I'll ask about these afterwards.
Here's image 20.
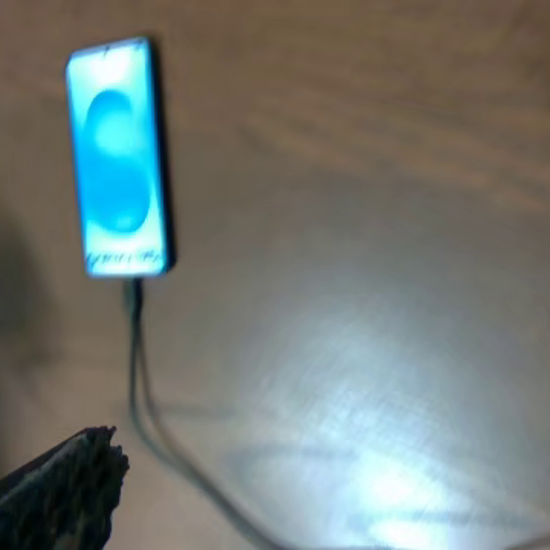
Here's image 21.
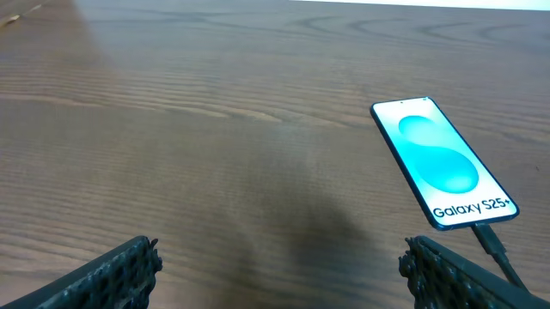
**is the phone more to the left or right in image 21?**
right

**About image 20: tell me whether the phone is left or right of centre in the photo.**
left

